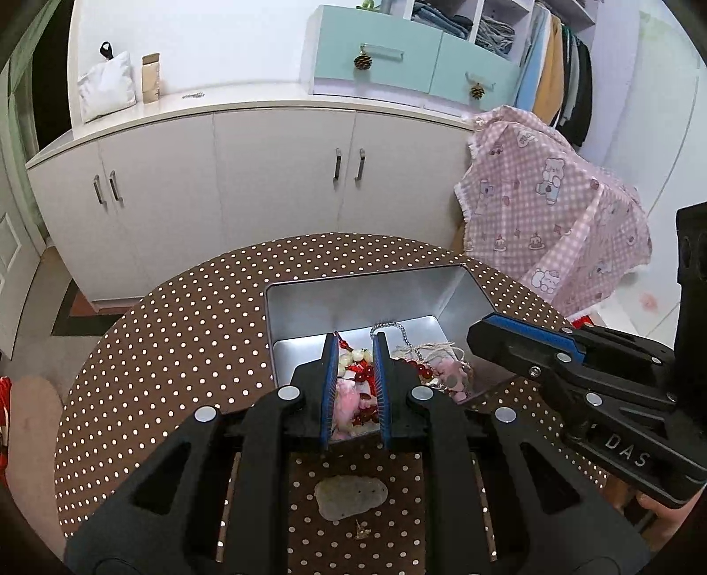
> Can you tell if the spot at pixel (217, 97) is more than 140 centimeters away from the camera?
no
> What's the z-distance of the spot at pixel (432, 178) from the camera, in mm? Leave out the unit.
845
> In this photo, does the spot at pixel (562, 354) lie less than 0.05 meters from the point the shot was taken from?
no
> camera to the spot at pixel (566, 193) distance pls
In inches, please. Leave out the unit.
20.9
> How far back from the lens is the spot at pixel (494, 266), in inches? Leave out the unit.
31.4
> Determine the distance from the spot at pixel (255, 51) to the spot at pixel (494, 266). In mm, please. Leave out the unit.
1170
